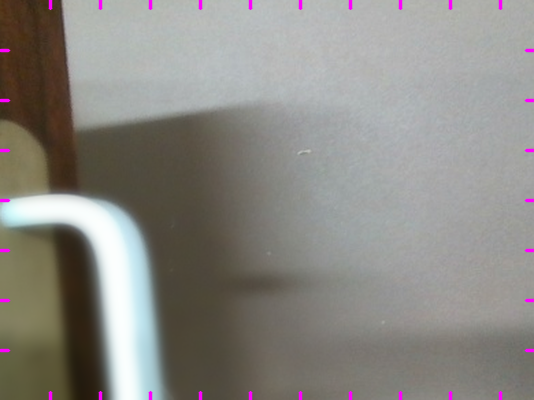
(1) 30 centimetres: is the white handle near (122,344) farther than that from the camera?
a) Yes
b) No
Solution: b
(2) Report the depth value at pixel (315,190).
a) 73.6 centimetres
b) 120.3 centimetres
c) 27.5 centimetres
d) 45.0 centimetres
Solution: c
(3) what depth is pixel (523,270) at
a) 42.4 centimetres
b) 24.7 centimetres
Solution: b
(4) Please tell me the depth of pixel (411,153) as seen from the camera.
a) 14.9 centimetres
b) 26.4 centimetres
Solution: b
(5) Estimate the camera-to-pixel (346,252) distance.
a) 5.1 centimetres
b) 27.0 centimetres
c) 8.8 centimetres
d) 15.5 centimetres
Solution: b
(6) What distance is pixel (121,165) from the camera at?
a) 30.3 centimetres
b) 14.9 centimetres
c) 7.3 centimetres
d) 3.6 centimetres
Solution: a
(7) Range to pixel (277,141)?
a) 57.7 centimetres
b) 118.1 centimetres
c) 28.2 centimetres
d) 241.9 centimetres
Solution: c
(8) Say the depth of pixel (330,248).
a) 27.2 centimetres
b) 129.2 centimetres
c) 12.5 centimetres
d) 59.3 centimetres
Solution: a
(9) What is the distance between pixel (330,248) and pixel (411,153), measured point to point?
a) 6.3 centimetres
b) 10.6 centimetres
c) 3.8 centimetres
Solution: a
